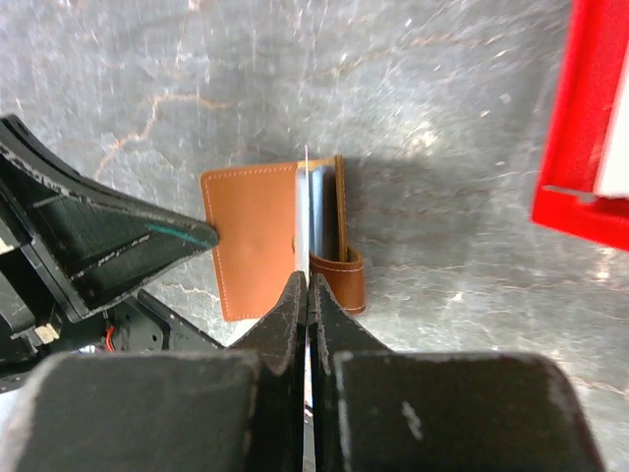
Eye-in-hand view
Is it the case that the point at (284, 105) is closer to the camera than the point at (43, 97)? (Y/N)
Y
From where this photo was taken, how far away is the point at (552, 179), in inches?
6.0 inches
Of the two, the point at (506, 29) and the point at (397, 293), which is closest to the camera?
the point at (506, 29)
